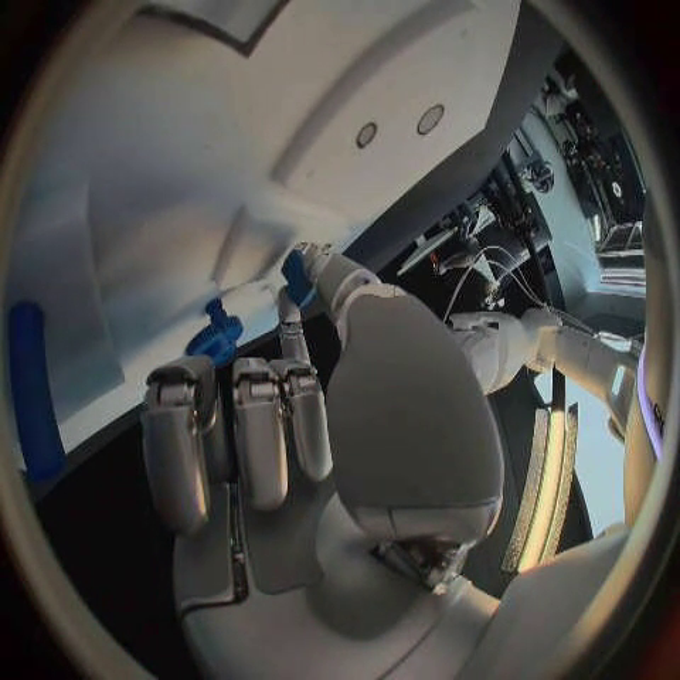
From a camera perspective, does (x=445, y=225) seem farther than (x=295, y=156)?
Yes

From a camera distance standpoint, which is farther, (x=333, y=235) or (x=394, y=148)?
(x=333, y=235)

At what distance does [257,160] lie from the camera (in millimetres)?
61

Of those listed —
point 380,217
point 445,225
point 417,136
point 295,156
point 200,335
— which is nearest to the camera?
point 295,156

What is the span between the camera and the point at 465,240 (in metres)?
1.145

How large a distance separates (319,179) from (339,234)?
0.085 metres

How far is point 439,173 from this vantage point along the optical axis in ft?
0.587

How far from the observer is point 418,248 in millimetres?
1392

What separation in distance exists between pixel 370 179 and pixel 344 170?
0.033 meters

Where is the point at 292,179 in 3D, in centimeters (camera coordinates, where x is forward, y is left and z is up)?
(7.7, 2.0, 6.1)

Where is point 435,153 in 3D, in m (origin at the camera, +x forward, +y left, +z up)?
(0.126, -0.090, 0.133)

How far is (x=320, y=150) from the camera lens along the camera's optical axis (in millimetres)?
71

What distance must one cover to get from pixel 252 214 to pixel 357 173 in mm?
68

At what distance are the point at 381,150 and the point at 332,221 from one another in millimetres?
60

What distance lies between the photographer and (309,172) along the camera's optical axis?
0.261ft

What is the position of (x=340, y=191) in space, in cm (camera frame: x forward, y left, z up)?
(11.1, -0.4, 7.8)

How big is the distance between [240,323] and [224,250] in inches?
3.87

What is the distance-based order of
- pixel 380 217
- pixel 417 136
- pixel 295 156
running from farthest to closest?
pixel 380 217, pixel 417 136, pixel 295 156

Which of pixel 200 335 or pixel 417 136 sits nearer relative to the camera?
pixel 417 136

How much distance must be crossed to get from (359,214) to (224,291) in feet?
0.414

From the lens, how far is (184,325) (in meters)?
0.119

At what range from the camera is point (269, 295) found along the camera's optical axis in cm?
19.8

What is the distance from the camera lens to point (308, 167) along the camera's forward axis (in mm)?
76
